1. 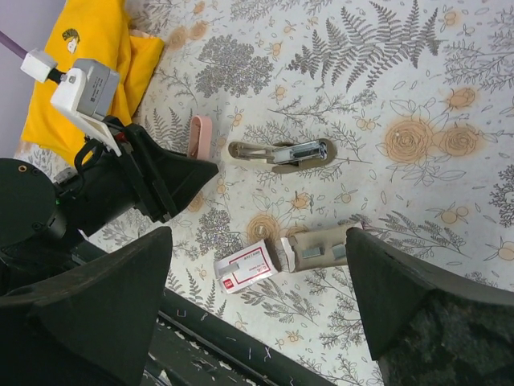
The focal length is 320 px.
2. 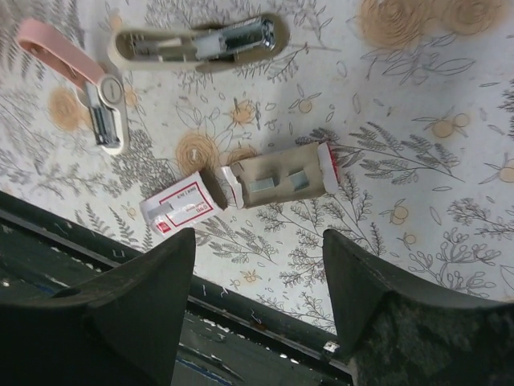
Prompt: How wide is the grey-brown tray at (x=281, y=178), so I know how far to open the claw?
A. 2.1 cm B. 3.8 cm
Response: B

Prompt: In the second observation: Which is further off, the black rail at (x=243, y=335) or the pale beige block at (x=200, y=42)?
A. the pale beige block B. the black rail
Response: B

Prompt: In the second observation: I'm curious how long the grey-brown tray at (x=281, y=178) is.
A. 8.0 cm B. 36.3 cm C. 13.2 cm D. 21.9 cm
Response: A

